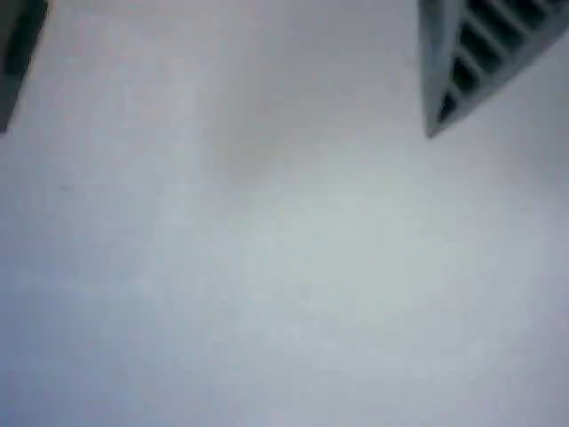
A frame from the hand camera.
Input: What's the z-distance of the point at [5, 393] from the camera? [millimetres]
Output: Maybe 132 millimetres.
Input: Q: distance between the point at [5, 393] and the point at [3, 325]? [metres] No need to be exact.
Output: Best guess: 0.02 metres.
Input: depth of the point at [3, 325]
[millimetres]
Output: Around 135 millimetres.
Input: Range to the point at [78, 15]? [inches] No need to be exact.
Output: I'd say 6 inches.
